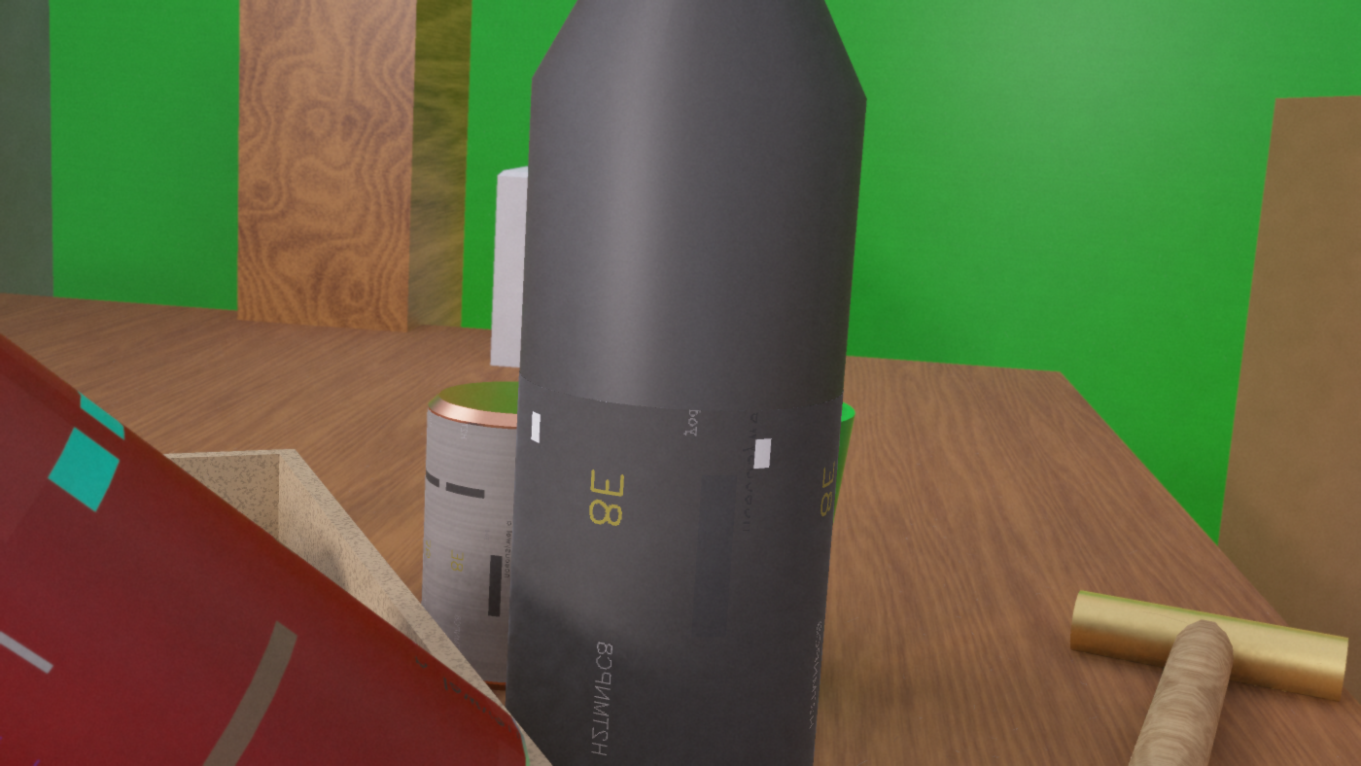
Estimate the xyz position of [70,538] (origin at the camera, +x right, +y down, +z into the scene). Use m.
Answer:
(-0.077, 0.020, 0.192)

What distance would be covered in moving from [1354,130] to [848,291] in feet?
3.06

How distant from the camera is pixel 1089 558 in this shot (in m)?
0.82

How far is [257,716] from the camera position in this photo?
0.666 ft

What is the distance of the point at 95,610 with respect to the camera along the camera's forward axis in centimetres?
19.2

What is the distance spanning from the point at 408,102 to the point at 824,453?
108.0 cm

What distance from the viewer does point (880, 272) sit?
2.57 m

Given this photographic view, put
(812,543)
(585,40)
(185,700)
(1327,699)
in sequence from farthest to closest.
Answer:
(1327,699), (812,543), (585,40), (185,700)

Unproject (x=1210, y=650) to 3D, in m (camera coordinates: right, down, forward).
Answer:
(0.214, 0.108, 0.612)

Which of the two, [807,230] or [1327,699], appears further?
[1327,699]

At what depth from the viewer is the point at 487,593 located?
0.58m

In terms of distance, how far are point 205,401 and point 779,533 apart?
2.564ft

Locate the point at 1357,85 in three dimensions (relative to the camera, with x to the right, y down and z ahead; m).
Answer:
(1.016, -0.447, 2.278)

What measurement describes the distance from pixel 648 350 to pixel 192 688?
186mm

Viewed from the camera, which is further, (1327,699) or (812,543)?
(1327,699)

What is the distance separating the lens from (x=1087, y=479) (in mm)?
1006

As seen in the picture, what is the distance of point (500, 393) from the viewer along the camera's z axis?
0.61 m

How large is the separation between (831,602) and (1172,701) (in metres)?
0.20

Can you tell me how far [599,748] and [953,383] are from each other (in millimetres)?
992

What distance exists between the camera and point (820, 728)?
573 millimetres

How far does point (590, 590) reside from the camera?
15.13 inches

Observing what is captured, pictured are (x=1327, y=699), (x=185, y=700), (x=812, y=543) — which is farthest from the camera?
(x=1327, y=699)
